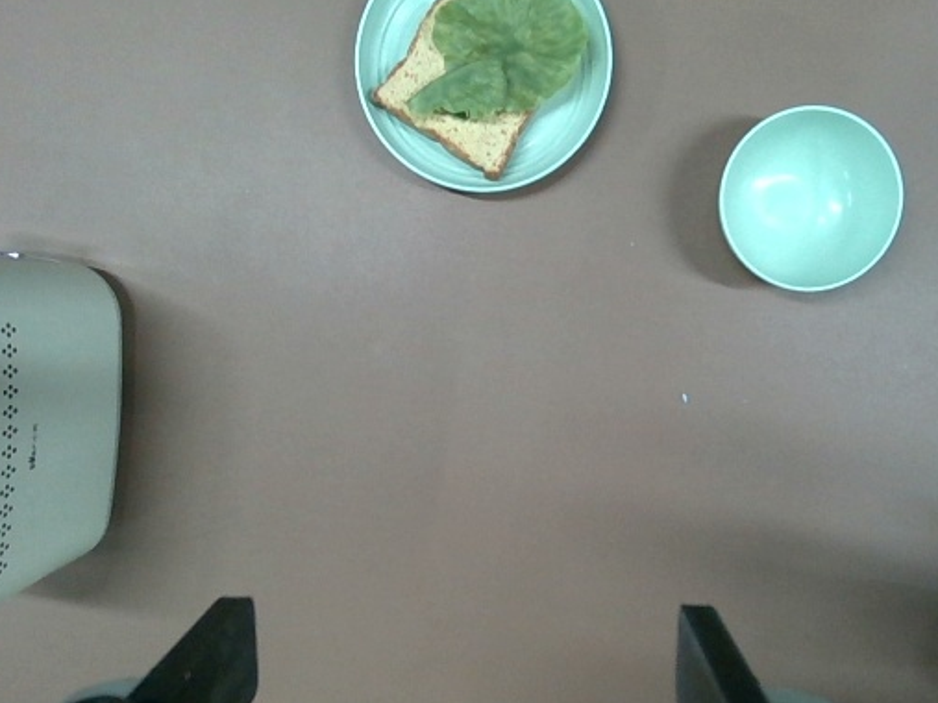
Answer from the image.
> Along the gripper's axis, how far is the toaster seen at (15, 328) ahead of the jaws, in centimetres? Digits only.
30.8
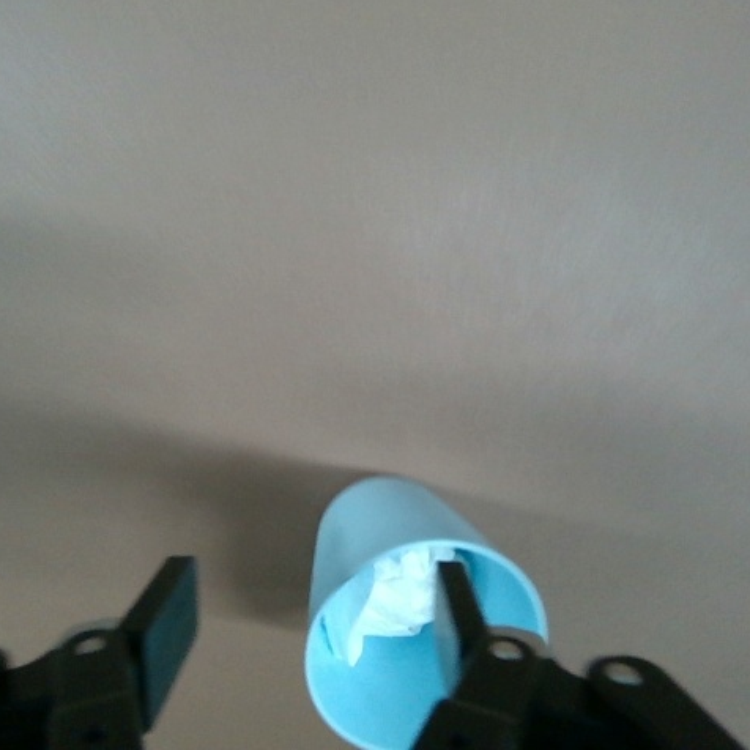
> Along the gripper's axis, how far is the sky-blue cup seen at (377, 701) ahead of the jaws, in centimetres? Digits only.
2.2
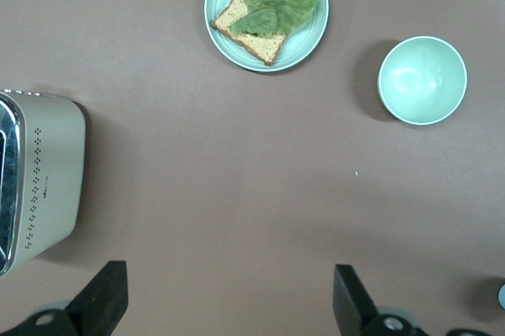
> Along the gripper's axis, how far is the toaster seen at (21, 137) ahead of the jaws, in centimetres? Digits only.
28.1
